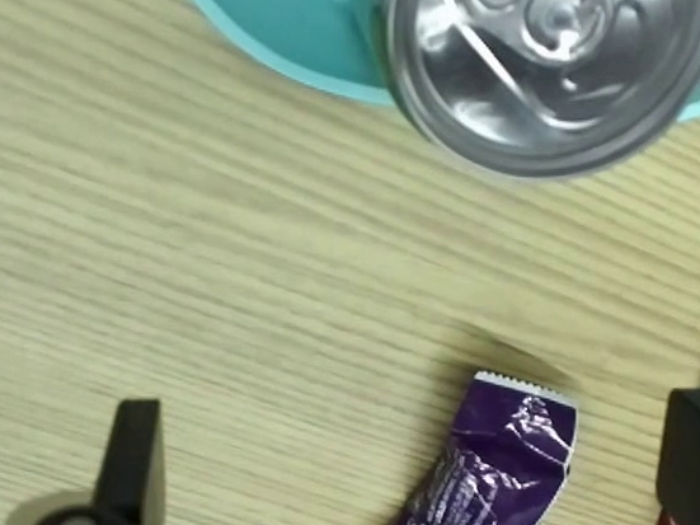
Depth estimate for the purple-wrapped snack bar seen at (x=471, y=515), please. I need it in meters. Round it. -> About 0.29 m
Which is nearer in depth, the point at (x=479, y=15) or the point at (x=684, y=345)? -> The point at (x=479, y=15)
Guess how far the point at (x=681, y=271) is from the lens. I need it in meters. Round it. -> About 0.30 m
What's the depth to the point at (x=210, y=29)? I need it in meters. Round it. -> About 0.25 m
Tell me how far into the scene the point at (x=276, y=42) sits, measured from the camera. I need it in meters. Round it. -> About 0.23 m
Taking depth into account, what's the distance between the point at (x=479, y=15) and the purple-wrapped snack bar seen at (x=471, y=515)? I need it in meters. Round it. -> About 0.19 m
